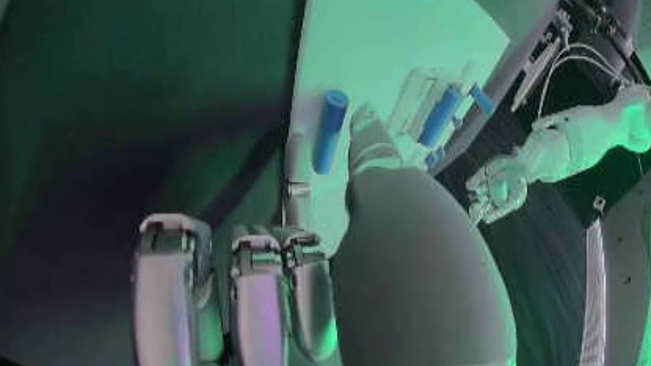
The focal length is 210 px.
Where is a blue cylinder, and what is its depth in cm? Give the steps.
Position in the image: (334, 102)
Edge pixels: (321, 174), (337, 92)
Apparent size = √((337 - 321)² + (174 - 92)²) = 84 px
Real size ≈ 5.1 cm
Depth = focal length × real size / apparent size = 210 × 5.1 / 84 = 12.8 cm
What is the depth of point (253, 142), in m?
0.12
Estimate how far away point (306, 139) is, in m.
0.14
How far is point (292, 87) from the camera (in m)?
0.11
